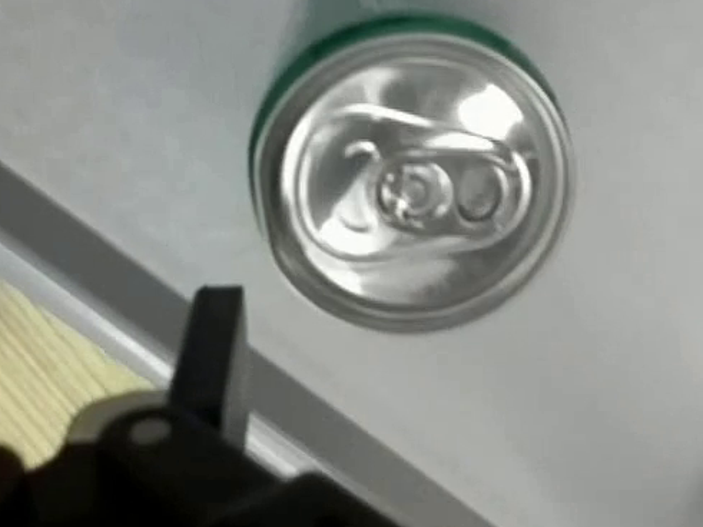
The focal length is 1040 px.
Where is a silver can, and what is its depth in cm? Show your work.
Position in the image: (408, 128)
Opposite edges: (268, 95), (566, 209)
Size in pixels = √((566 - 268)² + (209 - 95)²) = 319 px
Real size ≈ 5.4 cm
Depth = focal length · real size / size in pixels = 1040 · 5.4 / 319 = 17.6 cm
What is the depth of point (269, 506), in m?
0.093
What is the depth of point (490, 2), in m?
0.266
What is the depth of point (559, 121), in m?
0.171
